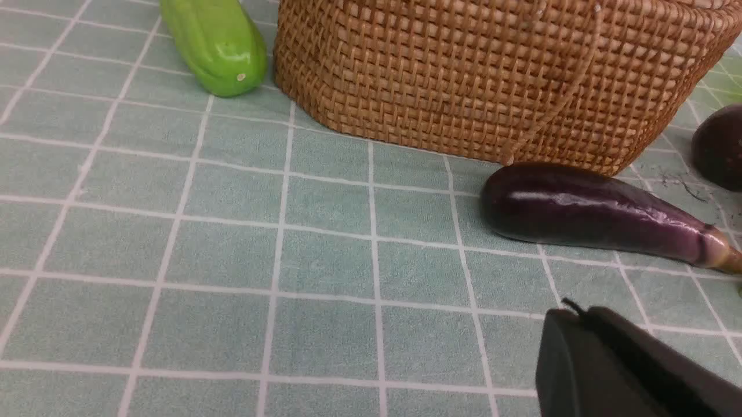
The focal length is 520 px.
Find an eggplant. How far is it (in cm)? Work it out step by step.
Location: (597, 215)
Edges: (480, 193), (719, 230)
Span in the image = sqrt((719 - 480)**2 + (230 - 193)**2) = 242 px
Real span ~ 14.7 cm
Depth = focal length * real span / span in the image = 520 * 14.7 / 242 = 31.6 cm
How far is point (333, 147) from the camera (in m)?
0.323
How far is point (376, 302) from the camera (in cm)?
24.7
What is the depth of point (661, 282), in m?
0.310
